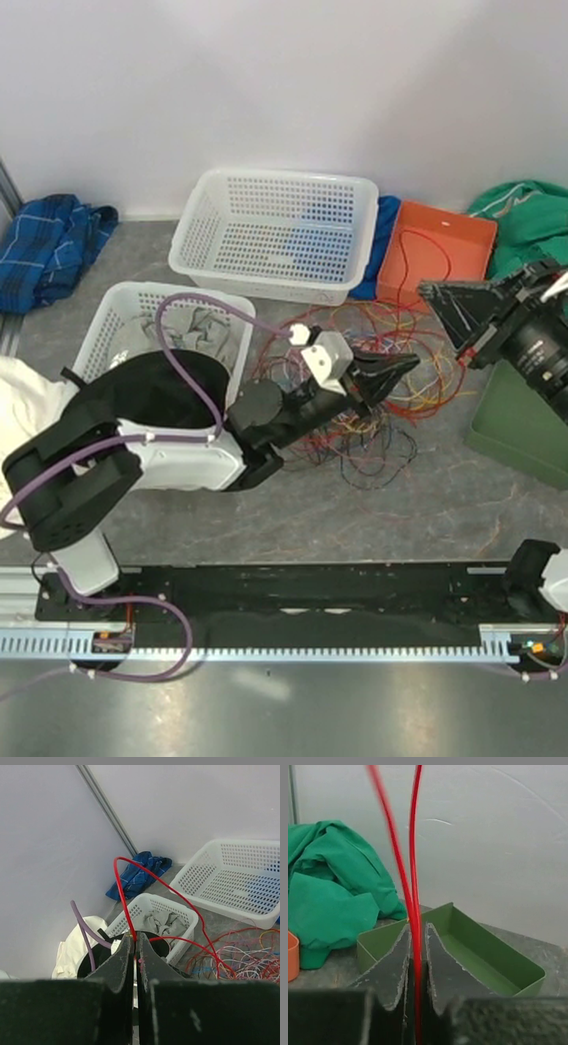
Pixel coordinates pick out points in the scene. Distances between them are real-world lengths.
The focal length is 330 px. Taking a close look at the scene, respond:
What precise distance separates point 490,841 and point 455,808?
89mm

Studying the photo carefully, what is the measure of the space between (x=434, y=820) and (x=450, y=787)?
7.1 cm

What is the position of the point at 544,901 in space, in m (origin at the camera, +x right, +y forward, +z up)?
(0.217, 0.621, 0.007)

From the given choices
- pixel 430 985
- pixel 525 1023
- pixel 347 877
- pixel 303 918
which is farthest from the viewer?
pixel 347 877

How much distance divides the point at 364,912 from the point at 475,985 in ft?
1.375

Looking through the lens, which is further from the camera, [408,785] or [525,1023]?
[408,785]

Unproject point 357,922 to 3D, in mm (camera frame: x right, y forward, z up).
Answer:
(-102, 477, -25)

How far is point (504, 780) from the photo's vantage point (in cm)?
55.3

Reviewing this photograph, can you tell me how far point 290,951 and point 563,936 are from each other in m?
0.481

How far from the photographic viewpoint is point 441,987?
79mm

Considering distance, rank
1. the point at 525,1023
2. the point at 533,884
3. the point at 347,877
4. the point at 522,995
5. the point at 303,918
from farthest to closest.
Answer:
the point at 533,884 > the point at 347,877 > the point at 303,918 > the point at 522,995 > the point at 525,1023

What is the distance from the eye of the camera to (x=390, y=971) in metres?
0.091

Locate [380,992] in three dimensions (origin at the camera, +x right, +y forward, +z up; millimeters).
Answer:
(-10, 74, -19)

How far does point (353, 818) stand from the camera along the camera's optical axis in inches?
27.65

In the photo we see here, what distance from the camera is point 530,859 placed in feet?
1.960

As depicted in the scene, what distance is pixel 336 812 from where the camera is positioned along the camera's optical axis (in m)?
0.712

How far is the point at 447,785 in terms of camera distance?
59.4cm

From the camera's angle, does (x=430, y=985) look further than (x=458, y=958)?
No

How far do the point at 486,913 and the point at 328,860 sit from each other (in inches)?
12.98

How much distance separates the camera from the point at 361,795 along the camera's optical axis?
0.669 meters

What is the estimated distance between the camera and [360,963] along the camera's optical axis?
480mm

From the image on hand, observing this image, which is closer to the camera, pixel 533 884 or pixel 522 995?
pixel 522 995

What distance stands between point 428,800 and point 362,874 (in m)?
0.198
